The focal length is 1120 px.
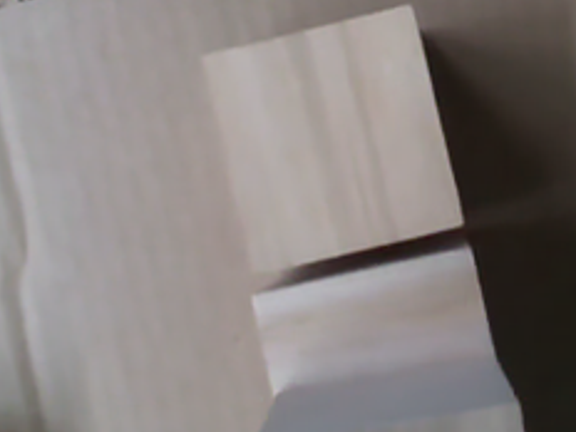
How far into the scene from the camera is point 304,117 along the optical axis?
29.5cm

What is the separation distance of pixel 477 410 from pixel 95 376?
16.6 centimetres

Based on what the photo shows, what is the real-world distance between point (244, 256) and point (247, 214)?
0.063 meters

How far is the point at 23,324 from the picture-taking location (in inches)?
14.58

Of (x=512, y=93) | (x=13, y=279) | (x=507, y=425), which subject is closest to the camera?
(x=507, y=425)

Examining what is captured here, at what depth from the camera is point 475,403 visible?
24.2cm

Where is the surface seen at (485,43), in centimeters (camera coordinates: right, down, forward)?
(6.2, -5.5, 34.8)

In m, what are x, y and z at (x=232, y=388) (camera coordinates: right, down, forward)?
(-0.017, 0.055, 0.363)

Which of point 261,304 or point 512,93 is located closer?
point 261,304

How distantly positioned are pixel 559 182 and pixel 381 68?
0.287ft

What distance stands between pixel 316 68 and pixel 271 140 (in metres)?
0.022

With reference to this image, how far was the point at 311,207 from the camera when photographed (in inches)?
11.65

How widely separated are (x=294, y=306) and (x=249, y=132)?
4.7 cm

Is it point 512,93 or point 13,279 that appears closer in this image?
point 512,93

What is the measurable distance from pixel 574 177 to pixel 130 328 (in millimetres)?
149

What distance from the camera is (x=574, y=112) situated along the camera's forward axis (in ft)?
1.134

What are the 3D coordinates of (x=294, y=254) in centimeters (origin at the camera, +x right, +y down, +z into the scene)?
(0.2, 1.0, 29.7)

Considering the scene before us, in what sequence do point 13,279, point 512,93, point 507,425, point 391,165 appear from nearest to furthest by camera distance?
point 507,425 < point 391,165 < point 512,93 < point 13,279

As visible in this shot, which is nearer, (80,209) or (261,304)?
(261,304)

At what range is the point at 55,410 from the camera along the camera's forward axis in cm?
37.0

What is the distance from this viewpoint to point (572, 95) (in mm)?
345

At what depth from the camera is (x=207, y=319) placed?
0.363 metres

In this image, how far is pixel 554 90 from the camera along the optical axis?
0.346 meters
